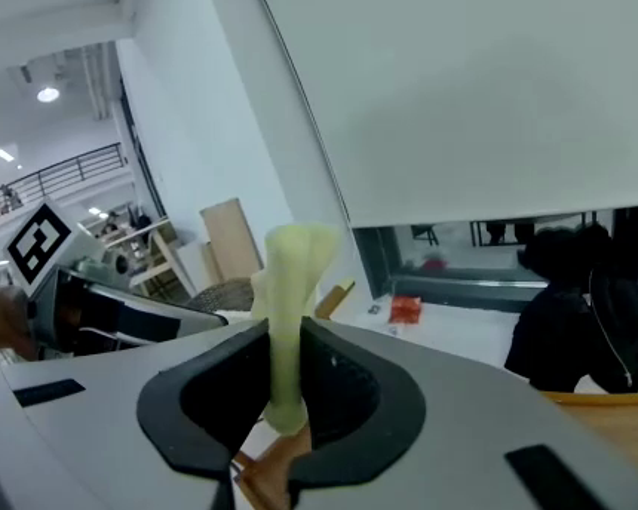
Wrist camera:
From the viewpoint, the surface at (116,187) is farther than the pale yellow cloth at (291,279) by approximately 440.1 centimeters.
From the viewpoint, the surface at (134,175) is farther than the surface at (174,329) by approximately 407.0 centimeters.
From the viewpoint, the surface at (298,60) is farther than the surface at (382,58) by approximately 12.9 centimeters.
The vector from the pale yellow cloth at (291,279) to the surface at (174,329) has a length of 10.7 centimeters.
Along the camera's viewing axis, the surface at (431,74) is 39.7 centimeters out.
Measured from the camera, the surface at (217,135) is 73.7 centimeters away.
As the crow flies, the surface at (217,135) to the surface at (134,175) is 560.1 centimeters.
In the real scene, the surface at (116,187) and the surface at (431,74) are separated by 723.0 centimeters, point to point.
